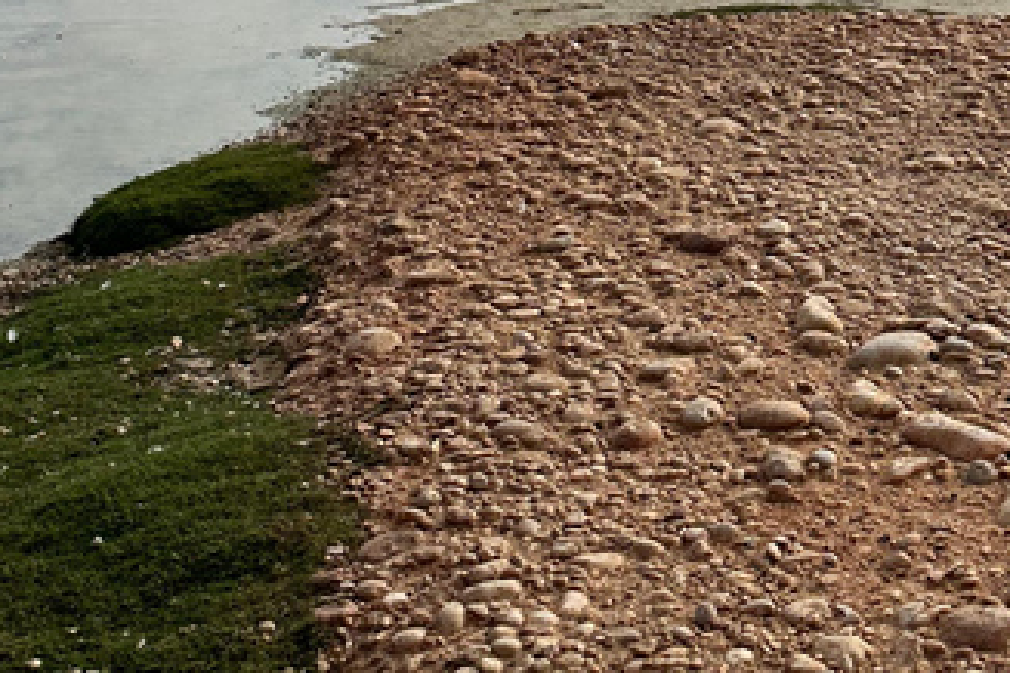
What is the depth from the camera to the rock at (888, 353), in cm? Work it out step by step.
Edge pixels: (852, 353), (937, 346)
Real span parallel to the image plane ≈ 36.5 cm
Span in the image = sqrt((937 - 852)^2 + (353 - 346)^2) = 85 px
Focal length ≈ 1740 px
Depth = focal length * real span / span in the image = 1740 * 36.5 / 85 = 747.2 cm
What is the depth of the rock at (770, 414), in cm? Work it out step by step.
Edge pixels: (736, 417), (813, 415)
Real span parallel to the image plane ≈ 30.7 cm
Span in the image = sqrt((813 - 736)^2 + (417 - 415)^2) = 77 px
Depth = focal length * real span / span in the image = 1740 * 30.7 / 77 = 693.7 cm
